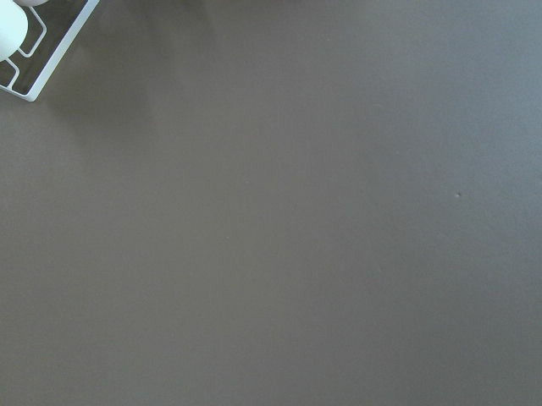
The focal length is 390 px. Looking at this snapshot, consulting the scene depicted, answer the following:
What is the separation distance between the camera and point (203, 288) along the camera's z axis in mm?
414

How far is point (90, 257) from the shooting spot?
16.44 inches

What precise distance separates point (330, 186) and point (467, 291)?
18.4 centimetres

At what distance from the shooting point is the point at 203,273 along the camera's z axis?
1.368 feet

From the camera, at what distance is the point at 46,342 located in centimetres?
40.0

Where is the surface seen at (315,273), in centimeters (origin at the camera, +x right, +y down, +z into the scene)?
(4.7, 7.3, 42.0)

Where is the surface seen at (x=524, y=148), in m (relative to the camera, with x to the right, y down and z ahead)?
(0.292, -0.066, 0.453)

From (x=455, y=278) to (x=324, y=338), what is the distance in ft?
0.507

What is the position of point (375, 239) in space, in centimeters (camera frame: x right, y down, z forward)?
(11.3, 3.8, 42.9)

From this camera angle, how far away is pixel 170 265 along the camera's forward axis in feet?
1.372

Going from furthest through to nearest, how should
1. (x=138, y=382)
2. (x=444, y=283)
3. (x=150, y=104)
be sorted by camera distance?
(x=150, y=104)
(x=444, y=283)
(x=138, y=382)

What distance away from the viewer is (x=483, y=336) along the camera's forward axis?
0.411 m

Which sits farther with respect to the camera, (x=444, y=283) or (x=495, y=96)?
(x=495, y=96)

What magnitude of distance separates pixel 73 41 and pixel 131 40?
0.226 ft

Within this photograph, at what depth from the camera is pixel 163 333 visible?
40.4 cm

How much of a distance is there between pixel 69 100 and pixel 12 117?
66mm

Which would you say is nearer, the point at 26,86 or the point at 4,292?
the point at 4,292

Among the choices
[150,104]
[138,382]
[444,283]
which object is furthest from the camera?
[150,104]

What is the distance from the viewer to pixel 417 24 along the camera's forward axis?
48.2 cm

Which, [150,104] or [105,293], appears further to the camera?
[150,104]

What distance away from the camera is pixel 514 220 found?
43.7 cm

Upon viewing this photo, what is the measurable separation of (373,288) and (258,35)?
1.055 ft

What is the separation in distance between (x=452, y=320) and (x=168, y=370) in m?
0.299
